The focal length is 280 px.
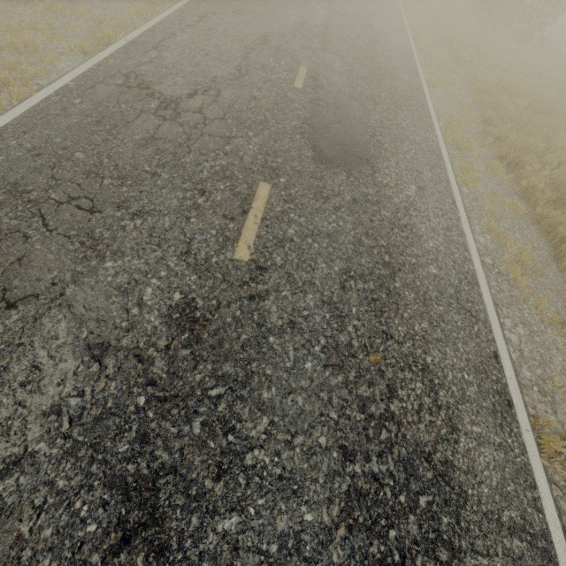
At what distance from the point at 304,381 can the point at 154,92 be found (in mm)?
5375

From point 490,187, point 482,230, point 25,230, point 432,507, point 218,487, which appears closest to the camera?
point 218,487

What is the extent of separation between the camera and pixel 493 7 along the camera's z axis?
14.9 m

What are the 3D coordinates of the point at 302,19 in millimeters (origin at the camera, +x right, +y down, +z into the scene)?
(598, -8301, 8898)

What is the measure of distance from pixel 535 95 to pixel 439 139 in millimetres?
6574

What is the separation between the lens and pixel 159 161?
3.98 metres

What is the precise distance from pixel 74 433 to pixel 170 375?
758 mm

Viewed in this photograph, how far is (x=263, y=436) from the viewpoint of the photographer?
96.0 inches

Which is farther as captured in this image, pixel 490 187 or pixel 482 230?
pixel 490 187

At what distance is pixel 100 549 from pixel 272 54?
29.3 ft

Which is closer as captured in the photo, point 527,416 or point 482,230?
point 527,416

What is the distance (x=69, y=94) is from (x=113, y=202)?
2.60 metres

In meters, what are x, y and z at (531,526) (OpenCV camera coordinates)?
(2.33, 2.29, 2.65)

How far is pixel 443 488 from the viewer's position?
2.60 meters

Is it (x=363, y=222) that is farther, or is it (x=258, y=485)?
(x=363, y=222)

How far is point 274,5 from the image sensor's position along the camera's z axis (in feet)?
29.6

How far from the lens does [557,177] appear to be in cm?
665

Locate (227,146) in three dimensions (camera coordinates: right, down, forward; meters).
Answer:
(-0.88, -2.18, 4.51)

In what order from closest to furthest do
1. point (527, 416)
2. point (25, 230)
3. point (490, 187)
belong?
point (25, 230), point (527, 416), point (490, 187)

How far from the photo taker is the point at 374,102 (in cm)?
686

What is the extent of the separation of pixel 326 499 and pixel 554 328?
15.0ft

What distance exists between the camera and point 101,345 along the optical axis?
8.29 feet

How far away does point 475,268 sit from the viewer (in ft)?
14.8
